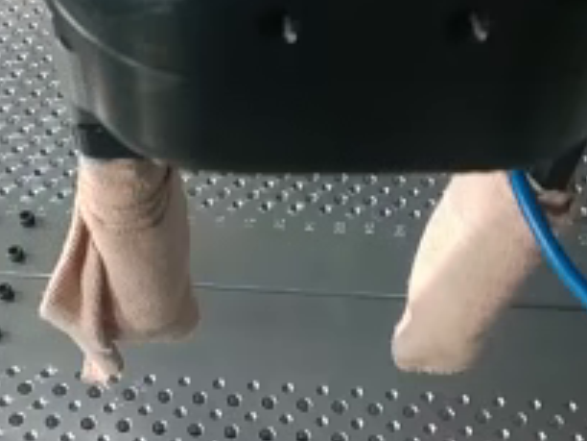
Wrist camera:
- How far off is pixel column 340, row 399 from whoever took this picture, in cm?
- About 49.7 centimeters
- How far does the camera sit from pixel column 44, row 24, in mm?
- About 713 millimeters
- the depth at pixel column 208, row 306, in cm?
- About 53.5 centimeters
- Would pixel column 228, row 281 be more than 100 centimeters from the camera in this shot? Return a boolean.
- False
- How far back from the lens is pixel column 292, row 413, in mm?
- About 490 millimeters
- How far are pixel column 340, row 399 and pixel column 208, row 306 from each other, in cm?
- About 10.1 centimeters
